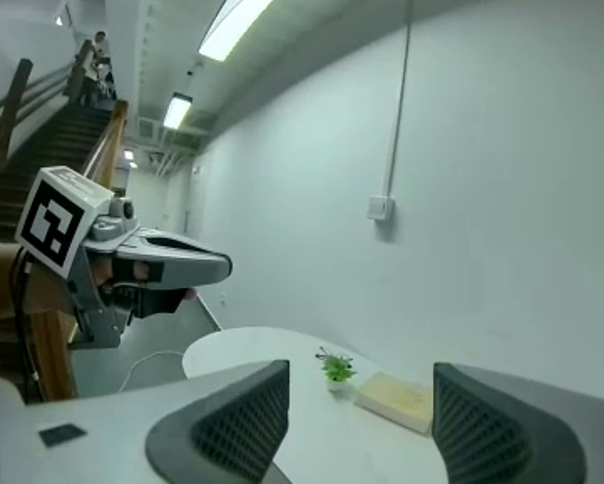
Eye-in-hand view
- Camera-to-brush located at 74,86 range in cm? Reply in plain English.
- I'd need a view that shows the brush, and this one doesn't.
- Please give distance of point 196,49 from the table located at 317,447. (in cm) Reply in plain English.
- I get 276.9 centimeters.
